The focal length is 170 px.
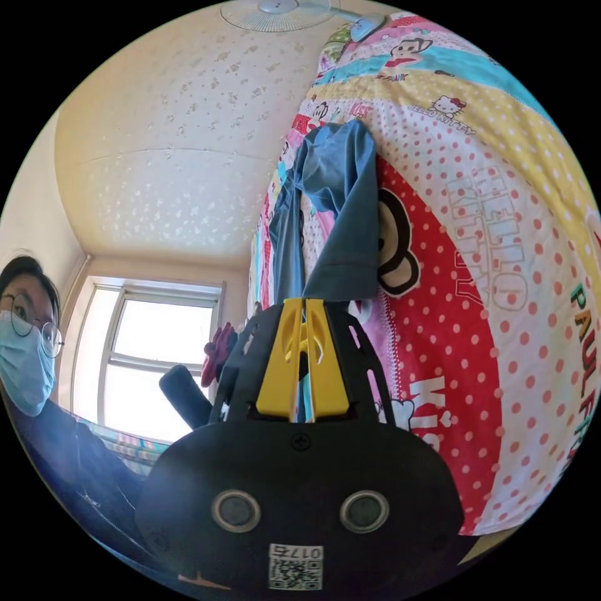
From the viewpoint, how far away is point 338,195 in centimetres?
26.1

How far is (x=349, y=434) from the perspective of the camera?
46 millimetres

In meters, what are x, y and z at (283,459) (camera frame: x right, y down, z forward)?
(-0.005, 0.044, 0.039)

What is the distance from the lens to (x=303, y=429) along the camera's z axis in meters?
0.048

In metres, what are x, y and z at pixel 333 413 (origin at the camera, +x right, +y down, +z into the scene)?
(0.012, 0.040, 0.058)

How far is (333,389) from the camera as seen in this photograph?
6.6 cm

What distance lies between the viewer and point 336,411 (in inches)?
2.31

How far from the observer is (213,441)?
0.041 metres

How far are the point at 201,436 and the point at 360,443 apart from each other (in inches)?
2.00

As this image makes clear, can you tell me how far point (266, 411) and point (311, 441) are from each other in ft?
0.071

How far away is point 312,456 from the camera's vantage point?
0.040 m

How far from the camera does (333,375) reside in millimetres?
70

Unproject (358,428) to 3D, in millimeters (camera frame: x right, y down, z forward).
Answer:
(19, 39, 47)

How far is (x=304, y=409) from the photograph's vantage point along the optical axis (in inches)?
12.54
